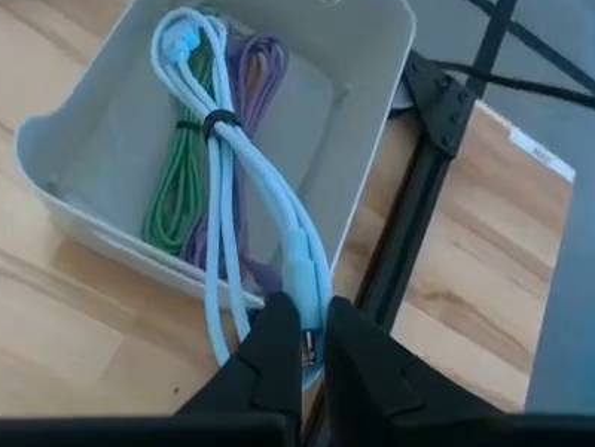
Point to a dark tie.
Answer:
[220, 118]

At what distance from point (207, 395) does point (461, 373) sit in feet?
0.959

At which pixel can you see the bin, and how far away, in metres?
(375, 52), 0.291 metres

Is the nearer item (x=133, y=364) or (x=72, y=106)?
(x=72, y=106)

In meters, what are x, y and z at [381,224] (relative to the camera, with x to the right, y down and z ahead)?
(0.054, 0.001, 0.322)

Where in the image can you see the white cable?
[271,185]

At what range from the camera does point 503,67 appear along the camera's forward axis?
5.831ft

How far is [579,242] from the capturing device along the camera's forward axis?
168.8 cm

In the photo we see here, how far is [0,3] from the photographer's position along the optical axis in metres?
0.267

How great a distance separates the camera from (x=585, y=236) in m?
1.710

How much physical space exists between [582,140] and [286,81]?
1.850 metres

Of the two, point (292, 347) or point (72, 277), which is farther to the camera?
point (72, 277)

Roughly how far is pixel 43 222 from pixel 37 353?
67 mm

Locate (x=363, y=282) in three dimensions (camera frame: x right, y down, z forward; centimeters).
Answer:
(4.0, 3.7, 30.3)

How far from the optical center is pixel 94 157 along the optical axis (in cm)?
26.0

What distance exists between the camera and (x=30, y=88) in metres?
0.260

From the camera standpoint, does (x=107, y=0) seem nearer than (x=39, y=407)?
No

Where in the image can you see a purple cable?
(261, 82)

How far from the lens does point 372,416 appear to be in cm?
6.5

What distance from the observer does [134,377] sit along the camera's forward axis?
23.9cm

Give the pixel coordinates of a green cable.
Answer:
(171, 203)

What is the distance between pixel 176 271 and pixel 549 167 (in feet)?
1.097
